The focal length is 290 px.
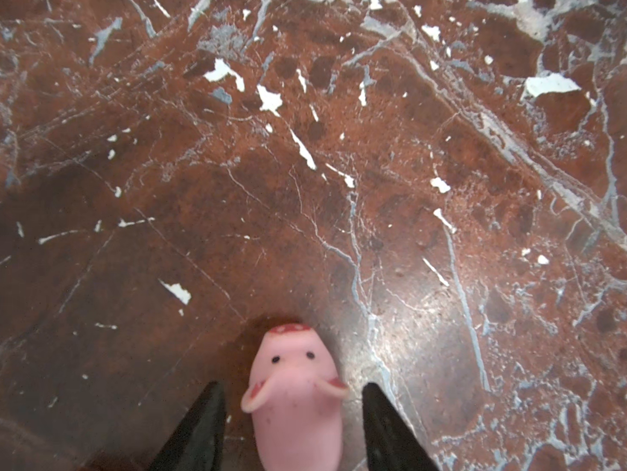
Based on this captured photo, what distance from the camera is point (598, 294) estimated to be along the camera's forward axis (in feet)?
0.447

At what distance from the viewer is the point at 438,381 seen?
122 millimetres

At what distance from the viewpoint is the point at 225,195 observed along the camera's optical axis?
0.382 ft

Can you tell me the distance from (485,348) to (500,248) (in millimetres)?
41

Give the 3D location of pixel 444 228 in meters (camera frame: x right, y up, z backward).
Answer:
(0.056, 0.003, -0.129)

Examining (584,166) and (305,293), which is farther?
(584,166)

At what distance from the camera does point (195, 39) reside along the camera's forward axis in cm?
12.1

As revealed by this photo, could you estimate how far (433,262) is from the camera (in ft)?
0.415

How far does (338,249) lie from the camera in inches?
4.77

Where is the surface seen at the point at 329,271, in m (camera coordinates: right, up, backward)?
(0.006, -0.014, -0.120)

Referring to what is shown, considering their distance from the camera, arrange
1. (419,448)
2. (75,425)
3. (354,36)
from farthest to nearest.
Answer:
(354,36), (75,425), (419,448)

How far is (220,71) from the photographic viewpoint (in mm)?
121

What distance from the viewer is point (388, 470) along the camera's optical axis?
0.236ft

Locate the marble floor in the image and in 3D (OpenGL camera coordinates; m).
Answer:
(332, 158), at (0.008, 0.031, -0.125)

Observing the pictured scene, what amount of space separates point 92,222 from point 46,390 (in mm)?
60

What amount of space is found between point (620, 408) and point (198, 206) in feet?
0.651

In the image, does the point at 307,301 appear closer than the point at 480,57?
Yes

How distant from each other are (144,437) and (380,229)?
119 millimetres
